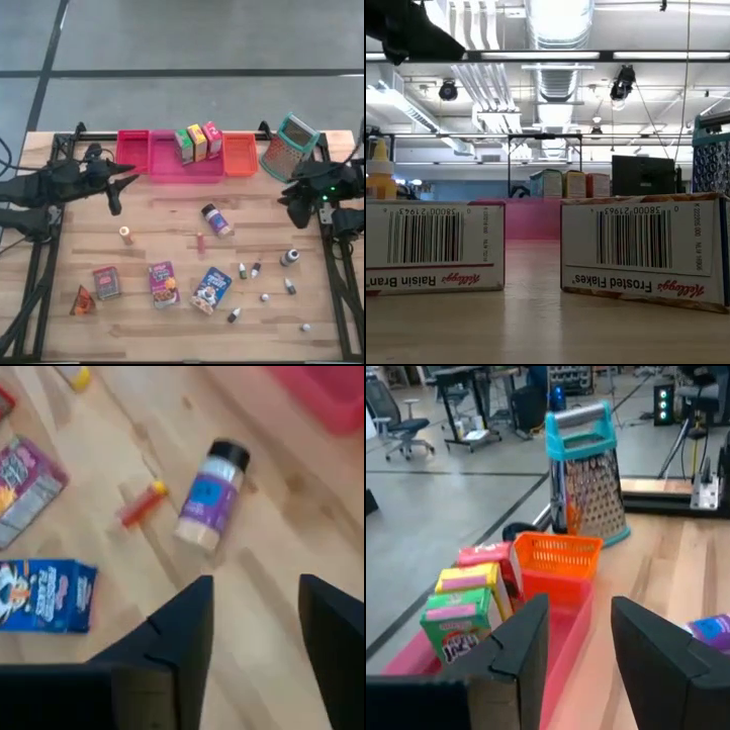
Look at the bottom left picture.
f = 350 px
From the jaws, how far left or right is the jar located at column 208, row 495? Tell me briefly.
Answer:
About 30 millimetres left.
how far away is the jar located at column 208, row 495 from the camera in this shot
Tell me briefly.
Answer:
336 millimetres from the camera.
